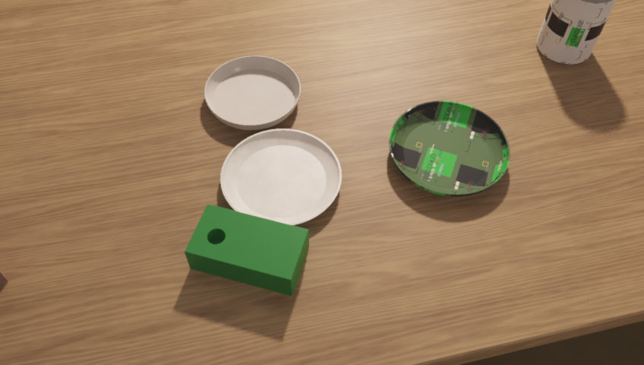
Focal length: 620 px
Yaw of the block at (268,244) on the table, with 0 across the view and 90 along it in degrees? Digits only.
16
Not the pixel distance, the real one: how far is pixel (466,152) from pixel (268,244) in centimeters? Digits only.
27.4
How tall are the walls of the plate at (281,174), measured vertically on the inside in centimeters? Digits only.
1.0
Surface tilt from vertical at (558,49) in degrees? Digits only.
0
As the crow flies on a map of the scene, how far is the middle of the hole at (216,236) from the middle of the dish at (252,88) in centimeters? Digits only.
22.7
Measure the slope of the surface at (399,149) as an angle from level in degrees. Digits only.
26
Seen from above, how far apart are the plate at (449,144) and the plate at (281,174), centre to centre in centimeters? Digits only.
20.1
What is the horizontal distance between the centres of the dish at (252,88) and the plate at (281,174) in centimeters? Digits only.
13.7
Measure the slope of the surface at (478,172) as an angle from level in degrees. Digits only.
0
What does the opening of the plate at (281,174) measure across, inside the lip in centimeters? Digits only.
13.4
